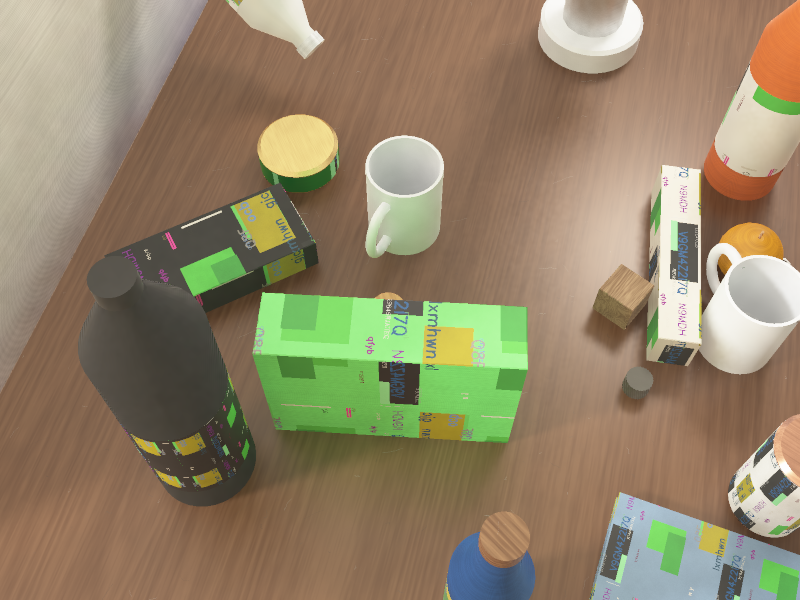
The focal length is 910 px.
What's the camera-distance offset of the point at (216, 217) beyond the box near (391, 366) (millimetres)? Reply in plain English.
The point at (216, 217) is 202 mm farther back.
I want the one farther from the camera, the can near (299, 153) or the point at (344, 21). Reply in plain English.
The farther one is the point at (344, 21).
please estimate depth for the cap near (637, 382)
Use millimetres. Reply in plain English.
Its depth is about 834 mm.
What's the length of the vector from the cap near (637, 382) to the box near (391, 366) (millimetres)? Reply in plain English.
261 mm or so.
